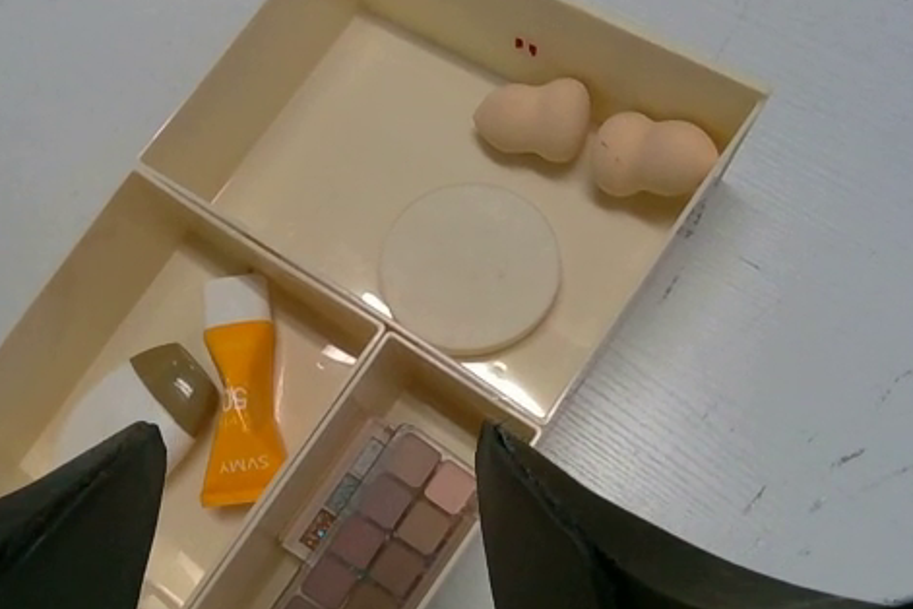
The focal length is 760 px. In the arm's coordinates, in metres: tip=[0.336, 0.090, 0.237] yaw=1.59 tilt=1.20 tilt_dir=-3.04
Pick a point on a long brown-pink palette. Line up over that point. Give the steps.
Long brown-pink palette: at (392, 536)
Going straight down, the gripper lands at: (419, 526)
Gap right in the picture ~ -0.011 m
Gap up in the picture ~ -0.005 m
Picture right, in the arm's axes = (cos(yaw), sin(yaw)) = (cos(1.59), sin(1.59)) = (-0.019, 1.000)
Picture up, in the arm's axes = (-sin(yaw), cos(yaw)) = (-1.000, -0.019)
Move = gap right * picture right + gap up * picture up = -0.011 * (-0.019, 1.000) + (-0.005) * (-1.000, -0.019) = (0.005, -0.011) m
Target = tip + move = (0.336, 0.090) + (0.005, -0.011) = (0.341, 0.079) m
Length of the move = sqrt(0.005**2 + (-0.011)**2) = 0.012 m
Lined up before moving (within 0.02 m)? 0.012 < 0.02, so yes
